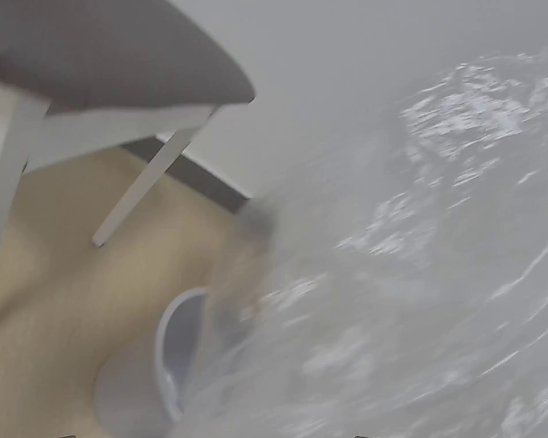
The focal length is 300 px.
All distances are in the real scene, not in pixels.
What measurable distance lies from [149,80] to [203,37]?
0.26 m

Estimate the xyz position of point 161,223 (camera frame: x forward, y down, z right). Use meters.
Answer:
(0.766, 0.005, -0.301)

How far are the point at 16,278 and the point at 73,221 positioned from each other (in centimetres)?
19.1

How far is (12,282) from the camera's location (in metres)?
0.36

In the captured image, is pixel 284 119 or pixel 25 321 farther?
pixel 284 119

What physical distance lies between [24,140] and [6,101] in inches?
1.18

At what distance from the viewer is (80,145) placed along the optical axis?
18.9cm

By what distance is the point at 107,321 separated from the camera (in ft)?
1.54

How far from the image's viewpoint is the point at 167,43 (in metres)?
0.22

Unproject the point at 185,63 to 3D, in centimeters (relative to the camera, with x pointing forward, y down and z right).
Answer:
(22.1, -12.5, -6.4)

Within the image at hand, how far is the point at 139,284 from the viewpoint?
59.0 centimetres

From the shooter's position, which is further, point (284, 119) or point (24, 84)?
point (284, 119)

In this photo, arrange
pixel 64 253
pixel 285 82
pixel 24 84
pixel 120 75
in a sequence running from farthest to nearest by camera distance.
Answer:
1. pixel 285 82
2. pixel 64 253
3. pixel 120 75
4. pixel 24 84

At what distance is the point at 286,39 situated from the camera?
29.09 inches

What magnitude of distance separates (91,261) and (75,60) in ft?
1.71

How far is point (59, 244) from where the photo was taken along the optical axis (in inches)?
18.97

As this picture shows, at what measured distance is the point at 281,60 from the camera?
2.549ft

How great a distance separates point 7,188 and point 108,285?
0.45 metres

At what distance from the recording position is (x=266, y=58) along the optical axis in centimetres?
76.3

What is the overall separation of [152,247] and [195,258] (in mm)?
148

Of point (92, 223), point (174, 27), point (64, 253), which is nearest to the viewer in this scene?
point (174, 27)

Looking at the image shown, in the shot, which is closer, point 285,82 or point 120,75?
point 120,75

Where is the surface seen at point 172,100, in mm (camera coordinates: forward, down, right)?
(196, -84, -66)
